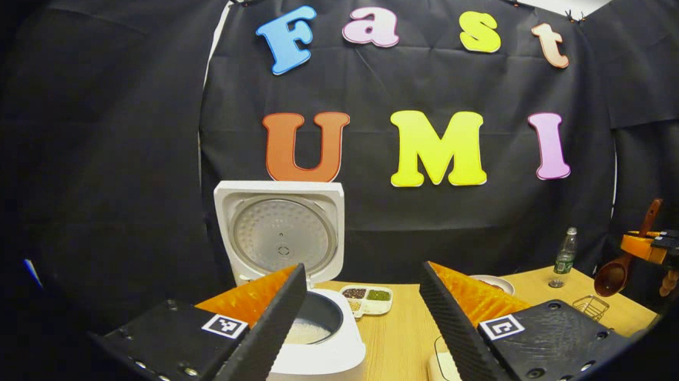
> Any idea how far the small condiment tray at pixel (x=367, y=295) is from the plate at pixel (x=494, y=279)? No need to be exact.
40 cm
> What distance separates the point at (x=504, y=48) from the camera? No need to be exact.
67 cm
> need distance the point at (x=280, y=118) to the point at (x=408, y=68)
No need to be exact.
52 cm
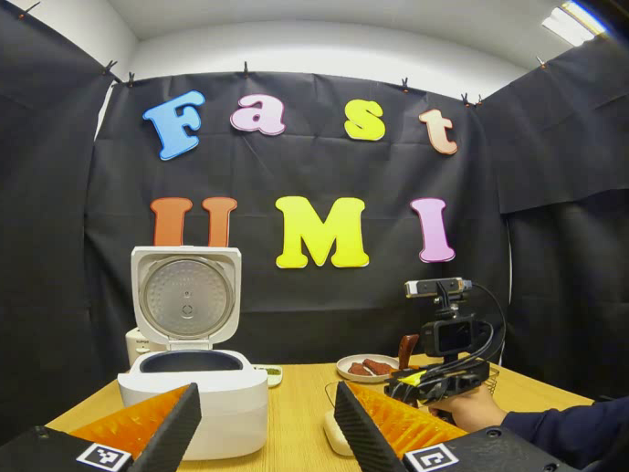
> Any idea how far the white rice cooker at pixel (x=230, y=414) is from the point at (x=175, y=109)? No need to be exact.
123 cm
> What distance separates the white rice cooker at pixel (x=230, y=414) from the camera? No need to be exact.
30 cm
> need distance the point at (x=372, y=242) to the point at (x=226, y=245)
No need to be exact.
54 cm
